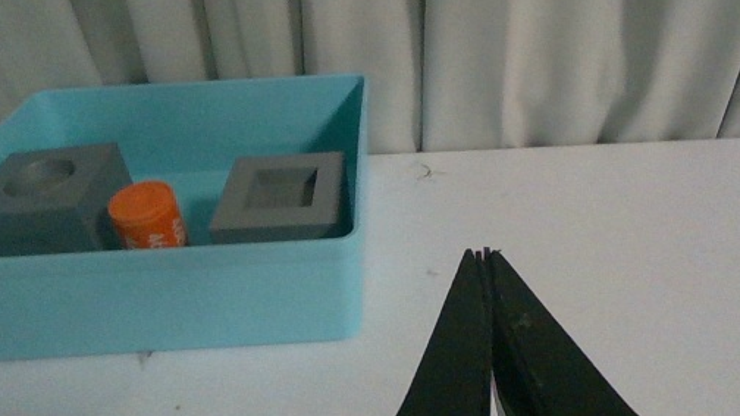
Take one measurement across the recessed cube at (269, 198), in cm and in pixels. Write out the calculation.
Actual size: about 8.9 cm
Endpoints: (220, 201), (340, 194)
Apparent size = sqrt((340 - 220)^2 + (201 - 194)^2) = 120 px
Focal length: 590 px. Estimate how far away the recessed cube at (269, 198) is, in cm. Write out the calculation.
Distance from the camera = focal length * actual size / apparent size = 590 * 8.9 / 120 = 43.8 cm
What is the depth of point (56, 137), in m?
0.556
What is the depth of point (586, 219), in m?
0.527
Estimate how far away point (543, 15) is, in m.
0.543
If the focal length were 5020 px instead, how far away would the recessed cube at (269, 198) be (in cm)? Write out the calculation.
Distance from the camera = focal length * actual size / apparent size = 5020 * 8.9 / 120 = 372.3 cm
